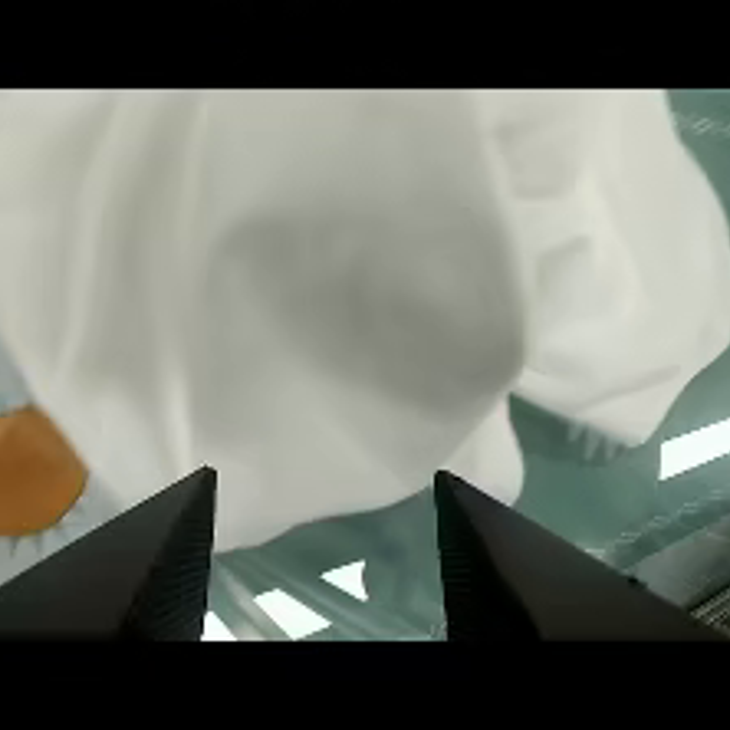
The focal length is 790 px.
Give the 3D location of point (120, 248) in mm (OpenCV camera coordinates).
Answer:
(-75, -36, 241)

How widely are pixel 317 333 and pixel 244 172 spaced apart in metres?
0.064

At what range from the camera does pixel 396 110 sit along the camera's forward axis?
30.2 cm

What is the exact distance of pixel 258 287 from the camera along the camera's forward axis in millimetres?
275

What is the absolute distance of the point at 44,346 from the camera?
0.230 meters

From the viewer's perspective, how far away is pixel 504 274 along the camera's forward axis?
356mm

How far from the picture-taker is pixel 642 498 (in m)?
0.460

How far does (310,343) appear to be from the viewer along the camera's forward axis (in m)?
0.293

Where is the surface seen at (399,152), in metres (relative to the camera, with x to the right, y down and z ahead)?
(0.013, -0.082, 0.306)

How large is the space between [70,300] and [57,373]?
22mm

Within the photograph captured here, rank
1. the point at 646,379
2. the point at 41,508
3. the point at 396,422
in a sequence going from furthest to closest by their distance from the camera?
the point at 646,379 → the point at 396,422 → the point at 41,508

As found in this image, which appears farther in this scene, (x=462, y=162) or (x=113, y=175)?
(x=462, y=162)

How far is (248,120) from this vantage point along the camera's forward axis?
0.263 meters

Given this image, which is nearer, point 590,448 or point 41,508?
point 41,508

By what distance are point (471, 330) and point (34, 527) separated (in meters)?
0.197

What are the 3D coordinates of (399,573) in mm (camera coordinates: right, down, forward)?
(15, 89, 336)

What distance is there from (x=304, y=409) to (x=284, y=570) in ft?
0.203

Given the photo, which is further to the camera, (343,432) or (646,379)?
(646,379)

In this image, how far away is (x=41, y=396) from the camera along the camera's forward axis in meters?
0.231

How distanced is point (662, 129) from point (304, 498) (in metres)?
0.273

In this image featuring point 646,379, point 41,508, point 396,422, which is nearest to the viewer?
point 41,508

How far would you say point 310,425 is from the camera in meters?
0.297

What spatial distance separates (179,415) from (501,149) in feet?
0.597
